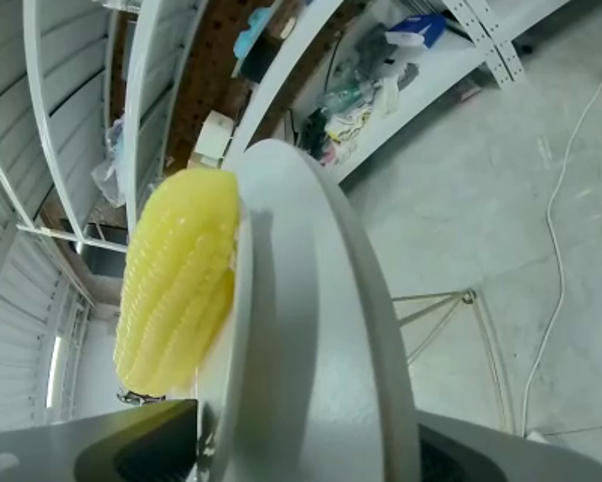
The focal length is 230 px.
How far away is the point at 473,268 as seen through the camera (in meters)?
0.533

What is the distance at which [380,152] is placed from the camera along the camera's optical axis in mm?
1000

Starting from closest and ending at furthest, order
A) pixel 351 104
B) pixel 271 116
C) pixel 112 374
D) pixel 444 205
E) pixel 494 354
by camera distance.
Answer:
pixel 494 354 → pixel 444 205 → pixel 351 104 → pixel 271 116 → pixel 112 374

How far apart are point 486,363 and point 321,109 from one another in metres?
1.137

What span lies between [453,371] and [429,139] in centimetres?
77.4

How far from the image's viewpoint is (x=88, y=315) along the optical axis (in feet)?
11.854

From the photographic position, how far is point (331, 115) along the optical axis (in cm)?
95.3

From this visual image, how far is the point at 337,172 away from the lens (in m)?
0.969

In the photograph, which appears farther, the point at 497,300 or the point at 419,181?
the point at 419,181

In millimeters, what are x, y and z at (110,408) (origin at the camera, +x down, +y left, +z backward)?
(3142, 3856, -2829)

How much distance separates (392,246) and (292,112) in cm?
93.6

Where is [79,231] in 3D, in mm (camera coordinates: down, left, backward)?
(-146, 1402, -1110)

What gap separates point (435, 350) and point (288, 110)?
52.42 inches

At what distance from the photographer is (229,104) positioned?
1246mm

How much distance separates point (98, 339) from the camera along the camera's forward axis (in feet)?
11.462

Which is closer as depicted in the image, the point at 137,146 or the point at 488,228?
the point at 488,228

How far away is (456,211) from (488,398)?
1.678ft

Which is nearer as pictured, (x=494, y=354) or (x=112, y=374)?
(x=494, y=354)

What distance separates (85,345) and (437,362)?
590.5 centimetres

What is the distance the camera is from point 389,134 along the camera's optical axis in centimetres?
79.1

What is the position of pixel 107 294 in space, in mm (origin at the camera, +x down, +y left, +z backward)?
(878, 3882, -3589)

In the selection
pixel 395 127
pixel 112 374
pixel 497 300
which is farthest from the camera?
pixel 112 374

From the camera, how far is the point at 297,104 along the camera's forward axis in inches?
48.07
